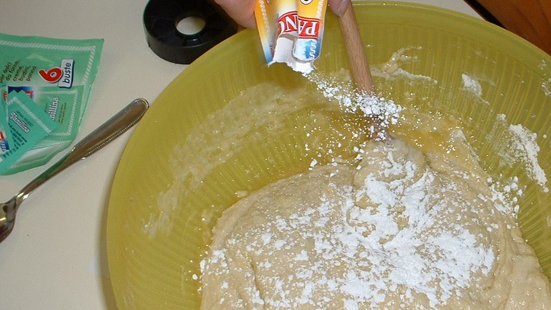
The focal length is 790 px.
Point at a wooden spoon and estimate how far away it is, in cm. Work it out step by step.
Location: (361, 67)
Opposite edges: (346, 8), (380, 139)
Apparent span = sqrt((380 - 346)^2 + (139 - 8)^2) = 135 px
Actual span: about 8.6 cm
Distance from the camera = focal length * actual span / apparent span = 790 * 8.6 / 135 = 50.3 cm
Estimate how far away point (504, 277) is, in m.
0.501
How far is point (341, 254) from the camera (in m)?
0.503
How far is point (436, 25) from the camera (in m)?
0.536
